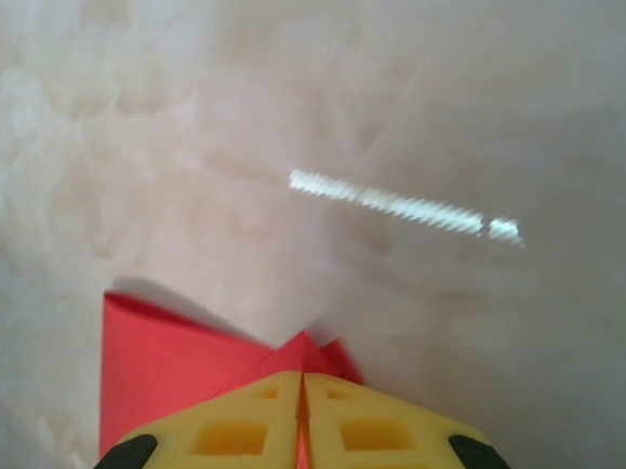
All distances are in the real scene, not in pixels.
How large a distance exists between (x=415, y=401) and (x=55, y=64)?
0.14 metres

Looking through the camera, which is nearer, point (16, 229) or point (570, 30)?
point (570, 30)

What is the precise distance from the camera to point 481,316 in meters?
0.08

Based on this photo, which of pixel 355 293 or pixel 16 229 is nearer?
pixel 355 293

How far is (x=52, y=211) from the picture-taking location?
13.8 centimetres

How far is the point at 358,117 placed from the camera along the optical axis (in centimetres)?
8.3

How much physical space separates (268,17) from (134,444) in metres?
0.09

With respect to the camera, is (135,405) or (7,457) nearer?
(135,405)

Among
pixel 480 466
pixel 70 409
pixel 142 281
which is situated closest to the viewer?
pixel 480 466

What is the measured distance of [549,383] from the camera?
72mm

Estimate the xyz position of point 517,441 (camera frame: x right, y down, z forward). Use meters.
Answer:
(0.036, 0.036, 0.075)

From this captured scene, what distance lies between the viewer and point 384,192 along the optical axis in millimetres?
82

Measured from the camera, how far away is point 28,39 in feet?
0.44

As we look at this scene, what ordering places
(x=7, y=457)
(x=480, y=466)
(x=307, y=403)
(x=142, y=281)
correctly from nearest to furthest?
(x=480, y=466) < (x=307, y=403) < (x=142, y=281) < (x=7, y=457)

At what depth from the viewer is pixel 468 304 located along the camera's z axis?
77 mm

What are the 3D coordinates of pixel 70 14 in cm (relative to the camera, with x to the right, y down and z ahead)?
(-7.2, -6.6, 12.3)

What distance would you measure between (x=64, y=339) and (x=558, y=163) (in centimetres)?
15.3

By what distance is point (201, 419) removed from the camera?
0.07m

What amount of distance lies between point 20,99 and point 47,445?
0.13 meters

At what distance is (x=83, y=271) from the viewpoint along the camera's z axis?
133 millimetres

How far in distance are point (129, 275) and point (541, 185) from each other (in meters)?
0.11

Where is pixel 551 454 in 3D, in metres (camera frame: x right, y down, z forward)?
(0.041, 0.037, 0.073)

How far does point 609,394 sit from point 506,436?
0.02 meters
